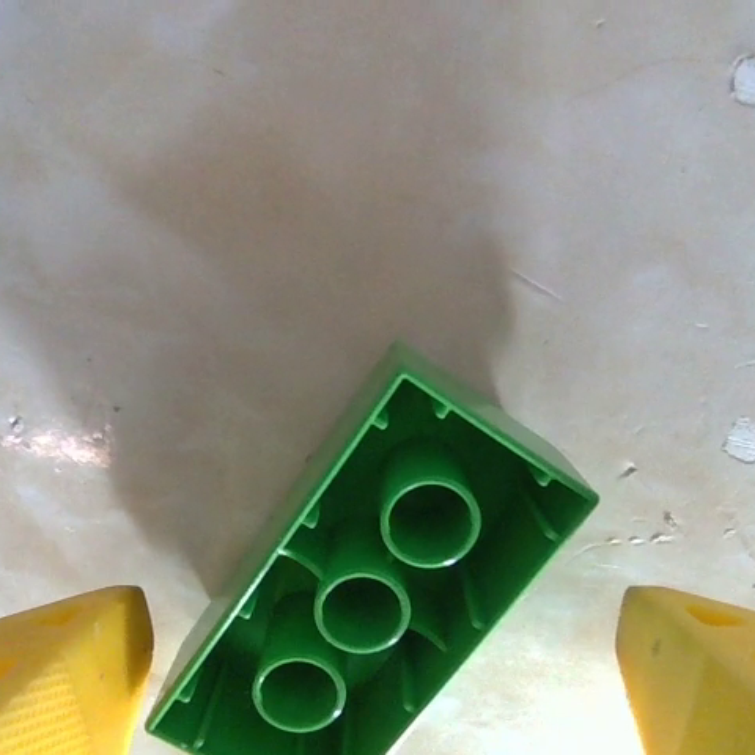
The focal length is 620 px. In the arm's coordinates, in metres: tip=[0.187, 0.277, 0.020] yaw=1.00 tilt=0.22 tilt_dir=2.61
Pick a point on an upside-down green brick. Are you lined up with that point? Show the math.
Upside-down green brick: at (398, 551)
Spot straight below the gripper: (386, 617)
Gap right in the image ≈ 0.001 m
Gap up in the image ≈ 0.016 m
Image right, in the arm's axes = (cos(yaw), sin(yaw)) = (cos(1.00), sin(1.00)) = (0.540, 0.841)
Image up, in the arm's axes = (-sin(yaw), cos(yaw)) = (-0.841, 0.540)
Move = gap right × image right + gap up × image up = 0.001 × (0.540, 0.841) + 0.016 × (-0.841, 0.540) = (-0.013, 0.009) m
New position = tip + move = (0.187, 0.277) + (-0.013, 0.009) = (0.174, 0.286) m
Distance to move = √((-0.013)² + 0.009²) = 0.016 m
Lined up (within 0.02 m)? 0.016 < 0.02, so yes
